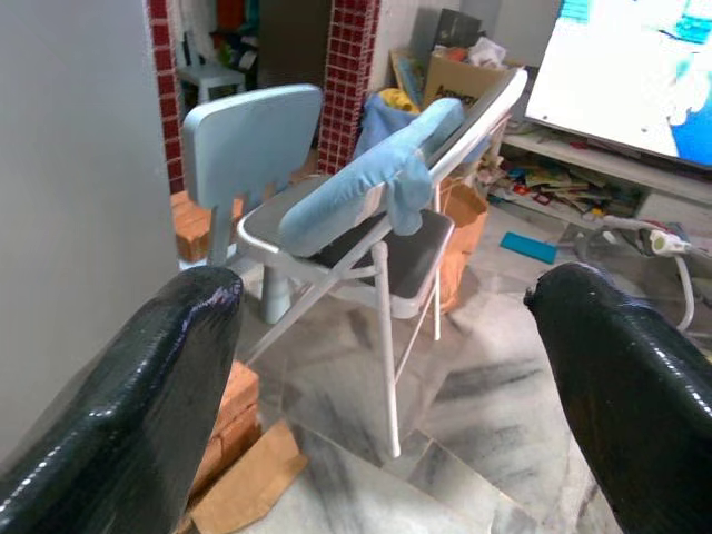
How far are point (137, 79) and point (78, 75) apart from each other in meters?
0.073

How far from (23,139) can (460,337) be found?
1116 millimetres

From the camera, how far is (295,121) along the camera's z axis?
93.6 cm

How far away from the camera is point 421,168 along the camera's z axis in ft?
2.062

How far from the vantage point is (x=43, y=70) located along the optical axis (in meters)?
0.430

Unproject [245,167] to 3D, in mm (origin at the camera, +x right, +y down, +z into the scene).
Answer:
(-213, -179, 858)

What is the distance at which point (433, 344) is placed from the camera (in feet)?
4.131

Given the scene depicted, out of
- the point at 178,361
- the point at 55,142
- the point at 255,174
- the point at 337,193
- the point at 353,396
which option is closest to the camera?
the point at 178,361

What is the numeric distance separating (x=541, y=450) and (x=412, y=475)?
0.320 metres

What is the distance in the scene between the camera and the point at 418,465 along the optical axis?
95.0 centimetres

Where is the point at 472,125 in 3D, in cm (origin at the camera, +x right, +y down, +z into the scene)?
(16.1, -18.8, 62.2)

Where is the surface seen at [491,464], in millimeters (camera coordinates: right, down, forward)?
(294, 445, 974)

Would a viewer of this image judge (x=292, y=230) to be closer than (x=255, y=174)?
Yes

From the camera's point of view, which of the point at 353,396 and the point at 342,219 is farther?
the point at 353,396

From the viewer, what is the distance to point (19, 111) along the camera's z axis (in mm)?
422

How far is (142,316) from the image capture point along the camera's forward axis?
0.232 feet

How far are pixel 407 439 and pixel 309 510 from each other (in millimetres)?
262

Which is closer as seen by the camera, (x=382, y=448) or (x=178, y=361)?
(x=178, y=361)

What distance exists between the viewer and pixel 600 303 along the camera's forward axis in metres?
0.078

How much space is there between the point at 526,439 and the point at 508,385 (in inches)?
6.31

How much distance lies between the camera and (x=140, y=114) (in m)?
0.543

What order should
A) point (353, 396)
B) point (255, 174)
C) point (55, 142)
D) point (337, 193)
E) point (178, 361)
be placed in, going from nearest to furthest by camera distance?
point (178, 361)
point (55, 142)
point (337, 193)
point (255, 174)
point (353, 396)

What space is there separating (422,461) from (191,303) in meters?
0.995
